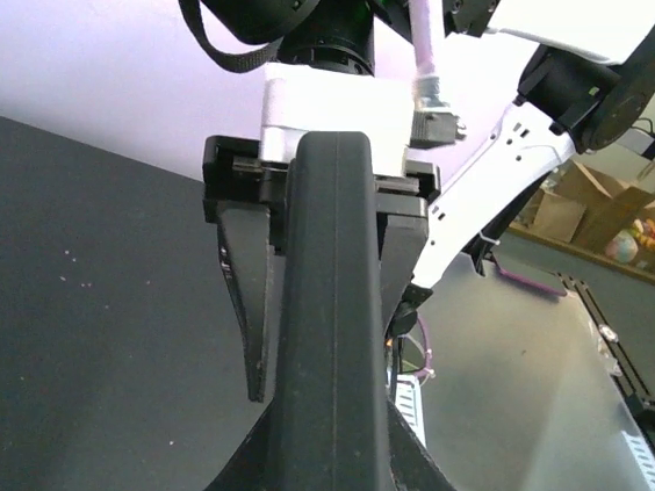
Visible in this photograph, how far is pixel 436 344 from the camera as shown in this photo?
2.088ft

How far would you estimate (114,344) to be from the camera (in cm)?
45.3

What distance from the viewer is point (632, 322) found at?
2.85m

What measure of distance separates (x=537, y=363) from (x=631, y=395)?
7.00 inches

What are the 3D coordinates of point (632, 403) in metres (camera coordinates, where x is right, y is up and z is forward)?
(0.479, -0.248, 0.698)

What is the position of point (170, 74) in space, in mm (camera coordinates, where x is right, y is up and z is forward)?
(-233, 252, 677)

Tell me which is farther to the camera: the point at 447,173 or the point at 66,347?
the point at 447,173

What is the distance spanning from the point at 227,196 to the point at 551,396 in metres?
0.63

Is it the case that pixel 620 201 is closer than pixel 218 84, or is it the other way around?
pixel 218 84

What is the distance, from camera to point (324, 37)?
0.708 feet

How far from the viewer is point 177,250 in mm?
585

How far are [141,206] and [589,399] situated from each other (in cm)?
71.0

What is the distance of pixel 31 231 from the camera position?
519 millimetres

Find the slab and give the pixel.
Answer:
(333, 326)

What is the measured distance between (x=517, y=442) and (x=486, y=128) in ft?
1.53

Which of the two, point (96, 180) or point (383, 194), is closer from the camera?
point (383, 194)

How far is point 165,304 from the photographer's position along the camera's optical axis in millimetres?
513

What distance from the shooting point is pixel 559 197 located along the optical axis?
10.238 ft
